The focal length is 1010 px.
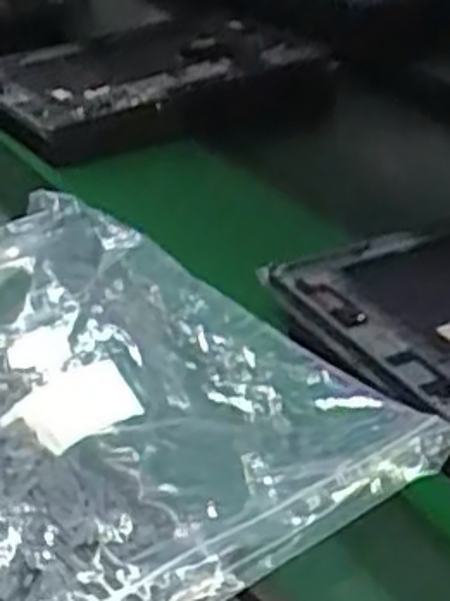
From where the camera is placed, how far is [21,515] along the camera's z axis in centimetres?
35.5

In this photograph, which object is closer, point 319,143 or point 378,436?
point 378,436

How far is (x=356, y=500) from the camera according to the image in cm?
36.5

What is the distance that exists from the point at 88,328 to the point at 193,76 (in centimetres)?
39.2

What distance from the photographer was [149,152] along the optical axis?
751 millimetres

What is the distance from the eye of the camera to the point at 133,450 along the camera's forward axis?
39.9cm

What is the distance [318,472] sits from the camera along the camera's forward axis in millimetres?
377

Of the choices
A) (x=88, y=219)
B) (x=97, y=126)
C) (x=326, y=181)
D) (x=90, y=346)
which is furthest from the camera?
(x=326, y=181)

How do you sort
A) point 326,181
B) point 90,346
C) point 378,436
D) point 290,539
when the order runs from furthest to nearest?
point 326,181 → point 90,346 → point 378,436 → point 290,539

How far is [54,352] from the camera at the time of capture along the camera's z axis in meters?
0.453

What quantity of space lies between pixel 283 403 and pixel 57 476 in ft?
0.323

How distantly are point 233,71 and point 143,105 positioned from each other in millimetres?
93

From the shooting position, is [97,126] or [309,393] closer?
[309,393]

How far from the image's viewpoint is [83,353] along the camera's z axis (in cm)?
45.0

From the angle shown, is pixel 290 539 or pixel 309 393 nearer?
pixel 290 539

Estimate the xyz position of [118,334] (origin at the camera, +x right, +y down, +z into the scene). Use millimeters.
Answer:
(-48, 15, 452)

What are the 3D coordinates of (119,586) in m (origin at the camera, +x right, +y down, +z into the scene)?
(-0.035, 0.097, 0.332)

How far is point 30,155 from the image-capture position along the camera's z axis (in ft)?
2.332

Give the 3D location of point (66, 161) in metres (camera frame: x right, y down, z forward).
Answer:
(-0.113, -0.099, 0.728)

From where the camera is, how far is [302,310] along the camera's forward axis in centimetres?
50.9

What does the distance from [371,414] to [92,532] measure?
12.2 centimetres

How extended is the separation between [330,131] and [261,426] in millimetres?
445

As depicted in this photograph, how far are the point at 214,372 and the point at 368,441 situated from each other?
80 mm
